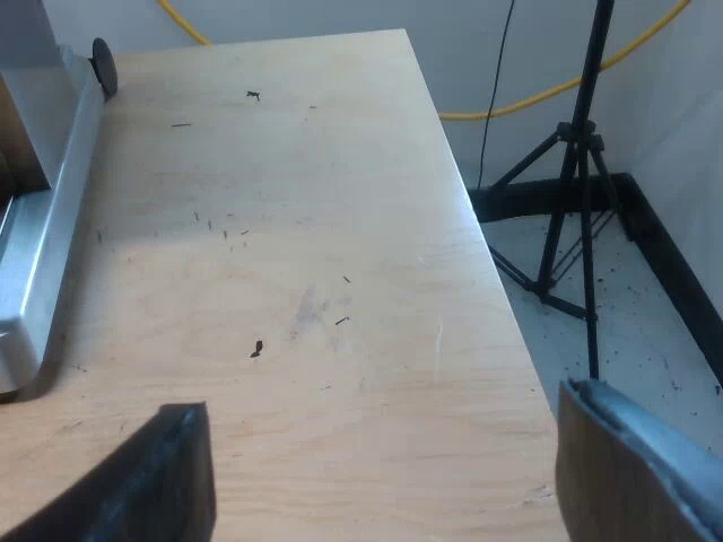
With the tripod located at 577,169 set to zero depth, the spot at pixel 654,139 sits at 0.2 m.
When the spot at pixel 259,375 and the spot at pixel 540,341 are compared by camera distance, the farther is the spot at pixel 540,341.
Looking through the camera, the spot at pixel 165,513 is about 0.1 m away.
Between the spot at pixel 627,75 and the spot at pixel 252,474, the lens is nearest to the spot at pixel 252,474.
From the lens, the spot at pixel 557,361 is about 1.4 m away.
